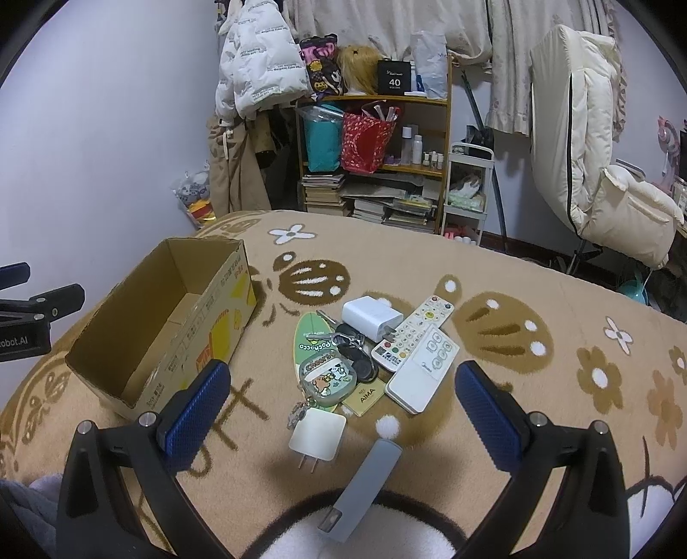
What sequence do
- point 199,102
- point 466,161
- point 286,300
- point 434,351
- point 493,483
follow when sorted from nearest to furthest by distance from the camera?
point 493,483, point 434,351, point 286,300, point 466,161, point 199,102

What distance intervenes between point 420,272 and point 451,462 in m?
0.308

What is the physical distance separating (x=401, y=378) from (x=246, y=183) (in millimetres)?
1219

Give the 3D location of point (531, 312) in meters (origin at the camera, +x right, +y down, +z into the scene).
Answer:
(0.305, 0.043, 0.346)

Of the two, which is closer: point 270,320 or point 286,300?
point 270,320

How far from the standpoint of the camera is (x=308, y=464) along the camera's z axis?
21.1 cm

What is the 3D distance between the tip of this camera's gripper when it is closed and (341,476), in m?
0.158

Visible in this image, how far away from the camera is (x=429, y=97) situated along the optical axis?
83.5 cm

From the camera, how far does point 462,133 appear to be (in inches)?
41.25

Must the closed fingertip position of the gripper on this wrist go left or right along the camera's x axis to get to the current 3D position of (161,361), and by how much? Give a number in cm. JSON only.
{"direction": "left", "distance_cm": 14.7}

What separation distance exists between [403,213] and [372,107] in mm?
515

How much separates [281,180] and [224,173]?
1.025 feet

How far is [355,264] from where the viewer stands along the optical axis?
0.462 meters

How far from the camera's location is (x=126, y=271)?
38.95 inches

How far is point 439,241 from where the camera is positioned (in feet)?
1.757

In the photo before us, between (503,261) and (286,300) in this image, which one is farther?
(503,261)

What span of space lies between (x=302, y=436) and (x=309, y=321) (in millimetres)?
160

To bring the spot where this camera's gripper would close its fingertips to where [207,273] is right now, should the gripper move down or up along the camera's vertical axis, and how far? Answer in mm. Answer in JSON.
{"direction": "up", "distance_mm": 56}

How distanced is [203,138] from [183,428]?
1.569m

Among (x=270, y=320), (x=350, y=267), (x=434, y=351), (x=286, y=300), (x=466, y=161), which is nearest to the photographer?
(x=434, y=351)

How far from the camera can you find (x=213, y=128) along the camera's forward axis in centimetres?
100.4

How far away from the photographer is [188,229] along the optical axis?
4.223 ft

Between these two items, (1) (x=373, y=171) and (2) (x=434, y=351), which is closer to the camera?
(2) (x=434, y=351)

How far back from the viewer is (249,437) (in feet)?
0.753

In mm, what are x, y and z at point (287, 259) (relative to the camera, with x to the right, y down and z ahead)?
(-98, -47, 472)

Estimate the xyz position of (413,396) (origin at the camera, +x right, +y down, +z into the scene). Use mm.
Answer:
(74, 114, 250)

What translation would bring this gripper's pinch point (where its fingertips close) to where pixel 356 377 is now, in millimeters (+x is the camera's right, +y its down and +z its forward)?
(14, 60, 139)
